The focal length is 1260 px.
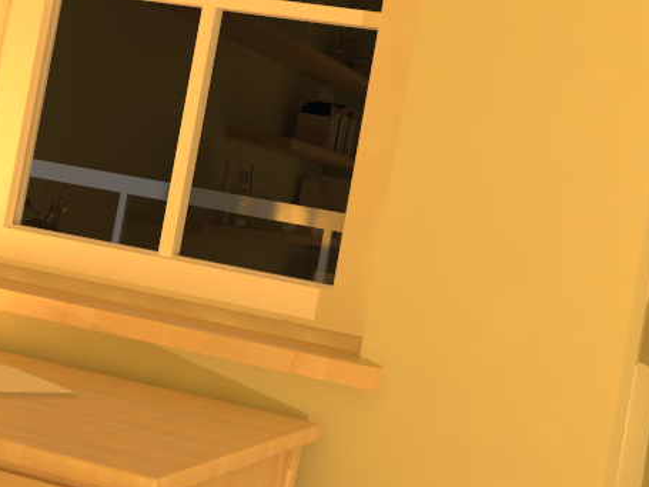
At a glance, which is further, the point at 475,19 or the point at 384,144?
the point at 384,144

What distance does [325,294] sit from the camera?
96.8 inches

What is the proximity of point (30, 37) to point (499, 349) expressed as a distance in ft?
3.97

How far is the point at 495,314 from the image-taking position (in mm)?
2228

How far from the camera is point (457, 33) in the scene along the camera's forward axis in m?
2.26

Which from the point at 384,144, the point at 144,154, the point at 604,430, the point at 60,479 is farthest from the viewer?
the point at 144,154

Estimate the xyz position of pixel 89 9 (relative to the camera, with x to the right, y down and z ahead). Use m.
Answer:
(-0.50, -0.50, 2.67)

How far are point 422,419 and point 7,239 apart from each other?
0.99 m

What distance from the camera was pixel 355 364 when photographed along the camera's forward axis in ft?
7.40

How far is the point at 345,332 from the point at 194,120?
21.0 inches

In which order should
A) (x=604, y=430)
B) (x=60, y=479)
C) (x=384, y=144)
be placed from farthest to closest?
(x=384, y=144)
(x=604, y=430)
(x=60, y=479)

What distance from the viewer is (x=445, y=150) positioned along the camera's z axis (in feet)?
7.43

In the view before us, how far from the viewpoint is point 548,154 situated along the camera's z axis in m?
2.21

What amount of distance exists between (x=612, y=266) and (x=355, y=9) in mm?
736

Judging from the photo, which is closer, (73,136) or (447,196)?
(447,196)

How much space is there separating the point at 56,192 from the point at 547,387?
1126mm

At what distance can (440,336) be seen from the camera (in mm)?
2258

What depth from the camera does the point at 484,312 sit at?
2235 mm

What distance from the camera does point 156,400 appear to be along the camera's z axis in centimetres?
223

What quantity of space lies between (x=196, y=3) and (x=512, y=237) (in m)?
0.84

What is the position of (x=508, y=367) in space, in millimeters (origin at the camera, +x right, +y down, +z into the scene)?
(322, 216, 2218)

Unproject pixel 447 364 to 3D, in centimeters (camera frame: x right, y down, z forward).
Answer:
(22, 21, 225)

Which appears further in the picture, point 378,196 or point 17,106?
point 17,106
